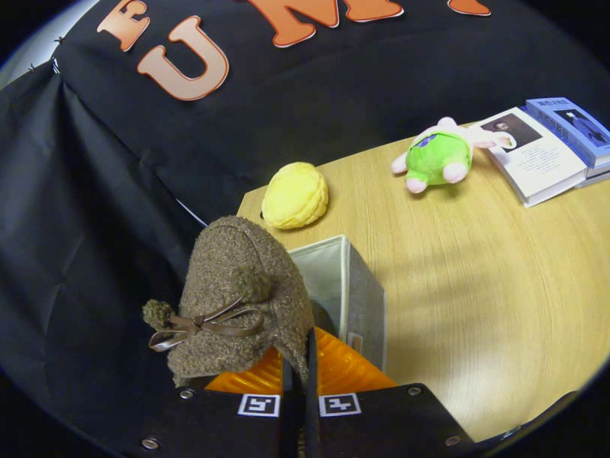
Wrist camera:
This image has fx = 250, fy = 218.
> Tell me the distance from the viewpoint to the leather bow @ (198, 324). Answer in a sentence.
The leather bow @ (198, 324) sits about 4.4 inches away.
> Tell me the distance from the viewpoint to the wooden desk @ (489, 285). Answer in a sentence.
The wooden desk @ (489, 285) sits about 10.5 inches away.
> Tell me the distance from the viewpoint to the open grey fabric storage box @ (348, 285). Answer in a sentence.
The open grey fabric storage box @ (348, 285) sits about 8.6 inches away.
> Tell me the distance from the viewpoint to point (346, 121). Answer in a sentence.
Point (346, 121) sits about 24.6 inches away.
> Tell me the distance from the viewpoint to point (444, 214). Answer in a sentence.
Point (444, 214) sits about 15.2 inches away.
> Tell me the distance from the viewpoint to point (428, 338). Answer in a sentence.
Point (428, 338) sits about 10.7 inches away.
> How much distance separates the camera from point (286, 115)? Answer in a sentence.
That's 25.3 inches.
